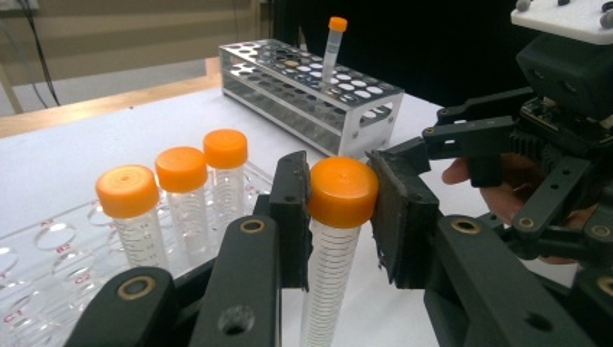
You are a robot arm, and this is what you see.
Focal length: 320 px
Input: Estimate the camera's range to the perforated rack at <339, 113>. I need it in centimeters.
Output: about 33.5 cm
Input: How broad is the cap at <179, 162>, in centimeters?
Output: about 2.0 cm
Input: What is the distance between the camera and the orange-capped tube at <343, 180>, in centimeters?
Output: about 9.8 cm
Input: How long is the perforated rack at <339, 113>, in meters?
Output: about 0.255 m
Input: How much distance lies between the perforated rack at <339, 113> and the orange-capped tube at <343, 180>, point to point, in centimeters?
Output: about 24.7 cm
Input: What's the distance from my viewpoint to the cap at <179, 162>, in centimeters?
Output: about 13.2 cm
